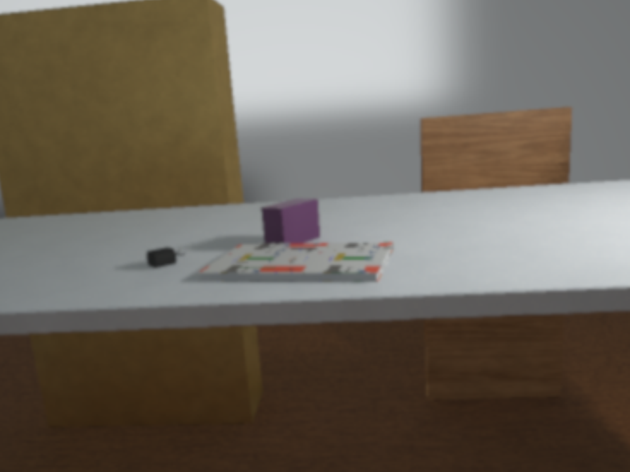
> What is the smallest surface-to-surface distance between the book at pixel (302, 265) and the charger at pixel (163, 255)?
6.6 cm
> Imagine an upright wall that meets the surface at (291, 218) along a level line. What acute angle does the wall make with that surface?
0 deg
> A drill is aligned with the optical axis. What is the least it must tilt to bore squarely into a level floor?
78 deg
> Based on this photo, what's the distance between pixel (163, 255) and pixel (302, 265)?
22.6 cm
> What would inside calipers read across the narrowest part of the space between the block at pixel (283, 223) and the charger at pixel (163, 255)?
13.0 cm
